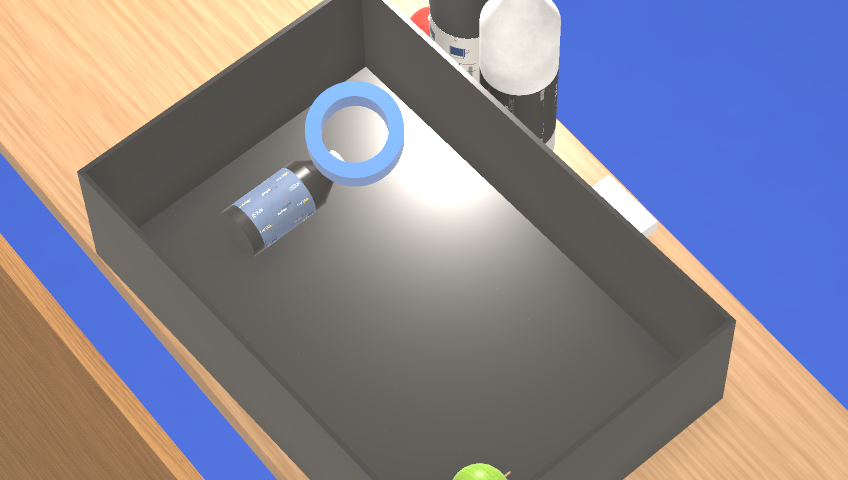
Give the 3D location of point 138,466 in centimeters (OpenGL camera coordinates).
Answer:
(-28.1, -22.3, -252.7)

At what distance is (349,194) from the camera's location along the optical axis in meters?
2.934

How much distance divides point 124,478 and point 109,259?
1.094ft

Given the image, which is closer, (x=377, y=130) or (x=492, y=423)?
(x=492, y=423)

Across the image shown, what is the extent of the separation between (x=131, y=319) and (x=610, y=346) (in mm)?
1287

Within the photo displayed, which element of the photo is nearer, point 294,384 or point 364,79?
point 294,384

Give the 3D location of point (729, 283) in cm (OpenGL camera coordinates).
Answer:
(47.0, -6.7, -394.8)

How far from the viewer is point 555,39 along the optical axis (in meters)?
2.765

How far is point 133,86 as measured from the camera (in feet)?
9.914

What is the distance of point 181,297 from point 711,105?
1598 millimetres

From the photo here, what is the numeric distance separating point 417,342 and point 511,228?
7.14 inches

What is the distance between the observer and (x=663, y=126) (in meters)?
4.103

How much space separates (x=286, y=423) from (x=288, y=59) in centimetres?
44.6

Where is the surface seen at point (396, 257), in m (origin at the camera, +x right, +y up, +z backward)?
(-0.031, -0.020, -2.889)

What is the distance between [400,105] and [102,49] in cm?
36.5

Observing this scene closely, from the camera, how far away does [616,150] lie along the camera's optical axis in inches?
160.64

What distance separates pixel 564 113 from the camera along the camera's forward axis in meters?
4.119

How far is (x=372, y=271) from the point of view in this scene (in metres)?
2.879

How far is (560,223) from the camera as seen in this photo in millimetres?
2844

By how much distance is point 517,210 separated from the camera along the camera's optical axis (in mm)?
2919
